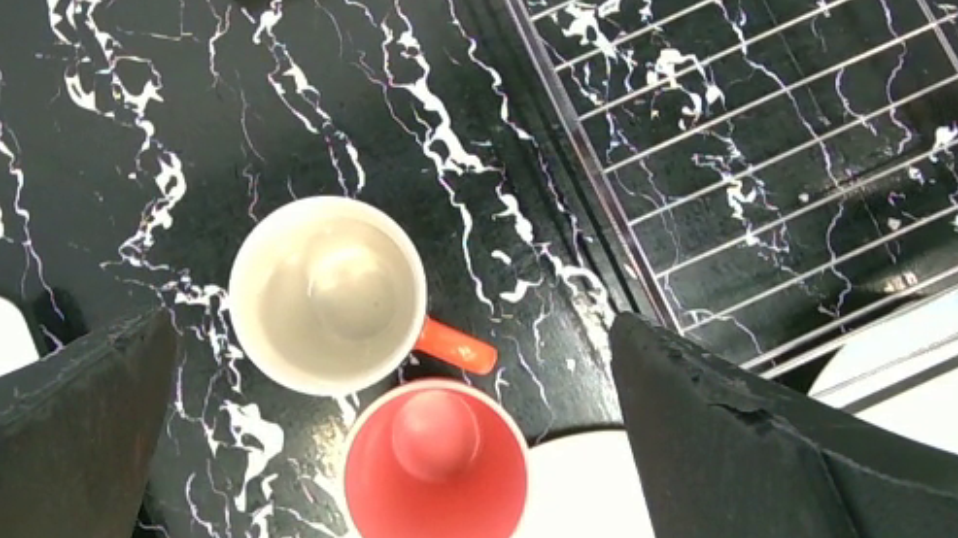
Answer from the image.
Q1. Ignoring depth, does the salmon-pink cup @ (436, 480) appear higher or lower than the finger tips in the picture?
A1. lower

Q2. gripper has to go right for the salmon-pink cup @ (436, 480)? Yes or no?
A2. yes

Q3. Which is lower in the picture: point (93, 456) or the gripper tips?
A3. point (93, 456)

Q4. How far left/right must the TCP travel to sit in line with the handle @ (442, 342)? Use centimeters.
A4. 1.8 cm to the right

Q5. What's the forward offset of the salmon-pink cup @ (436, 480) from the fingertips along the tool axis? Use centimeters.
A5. about 7.3 cm

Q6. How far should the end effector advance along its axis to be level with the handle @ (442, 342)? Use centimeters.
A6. about 8.8 cm

